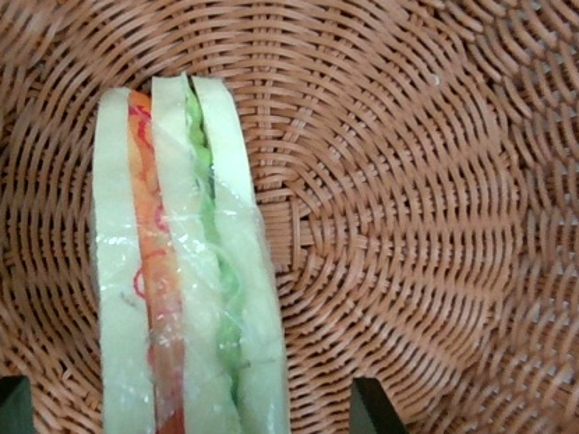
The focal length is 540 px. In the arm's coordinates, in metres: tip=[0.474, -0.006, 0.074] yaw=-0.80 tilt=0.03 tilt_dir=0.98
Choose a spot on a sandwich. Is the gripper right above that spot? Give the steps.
Sandwich: at (182, 360)
Going straight down, the gripper lands at: (195, 385)
Gap right in the picture ≈ -0.001 m
Gap up in the picture ≈ 0.019 m
Picture right, in the arm's axes = (cos(yaw), sin(yaw)) = (cos(-0.80), sin(-0.80)) = (0.697, -0.717)
Picture up, in the arm's axes = (-sin(yaw), cos(yaw)) = (0.717, 0.697)
Move = gap right × picture right + gap up × picture up = -0.001 × (0.697, -0.717) + 0.019 × (0.717, 0.697) = (0.013, 0.014) m
New position = tip + move = (0.474, -0.006) + (0.013, 0.014) = (0.487, 0.008) m
Distance to move = √(0.013² + 0.014²) = 0.019 m
Lined up (within 0.02 m)? 0.019 < 0.02, so yes
